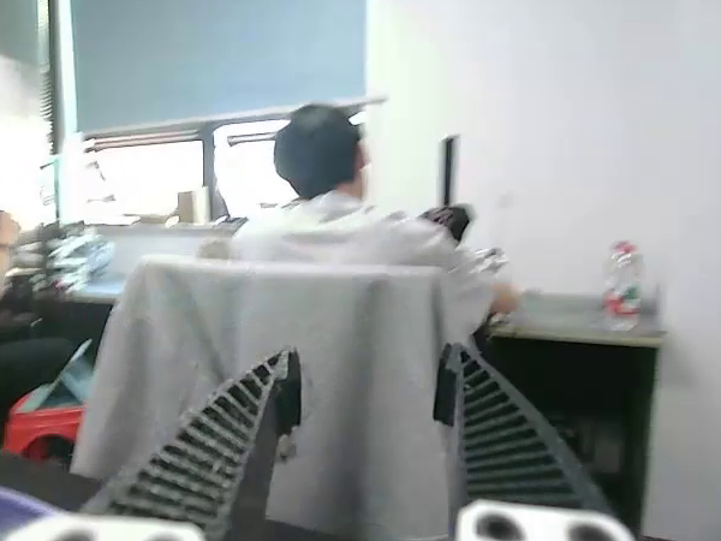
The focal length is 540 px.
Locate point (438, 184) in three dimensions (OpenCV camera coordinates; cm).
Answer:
(34.1, -37.8, 240.2)

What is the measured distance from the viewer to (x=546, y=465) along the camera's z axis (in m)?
0.091

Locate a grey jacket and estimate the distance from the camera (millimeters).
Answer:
[358, 381], 724 millimeters

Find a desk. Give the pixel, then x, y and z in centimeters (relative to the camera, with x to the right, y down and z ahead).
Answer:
[581, 333], at (59.8, 17.1, 150.3)

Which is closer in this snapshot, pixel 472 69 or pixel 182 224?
pixel 472 69

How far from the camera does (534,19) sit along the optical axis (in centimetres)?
217.6

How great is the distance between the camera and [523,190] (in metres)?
2.241

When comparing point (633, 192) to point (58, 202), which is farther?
point (58, 202)

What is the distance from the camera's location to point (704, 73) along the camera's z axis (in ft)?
5.658

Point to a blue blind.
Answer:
(209, 46)

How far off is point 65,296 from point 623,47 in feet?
8.143

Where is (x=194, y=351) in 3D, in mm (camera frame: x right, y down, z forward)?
(-257, 125, 836)

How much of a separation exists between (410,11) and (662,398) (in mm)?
1815

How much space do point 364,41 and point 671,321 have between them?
175.3 centimetres

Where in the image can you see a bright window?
(149, 178)

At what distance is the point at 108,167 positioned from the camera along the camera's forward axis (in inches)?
129.64

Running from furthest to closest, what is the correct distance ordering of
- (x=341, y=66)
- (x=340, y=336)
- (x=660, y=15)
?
(x=341, y=66) > (x=660, y=15) > (x=340, y=336)

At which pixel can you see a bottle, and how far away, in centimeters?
(623, 289), 164.5 centimeters

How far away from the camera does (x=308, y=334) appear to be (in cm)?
74.3

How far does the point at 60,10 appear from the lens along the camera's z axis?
321.9cm

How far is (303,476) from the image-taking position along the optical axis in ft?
2.417

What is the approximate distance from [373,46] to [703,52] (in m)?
1.302

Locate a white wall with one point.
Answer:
(544, 105)
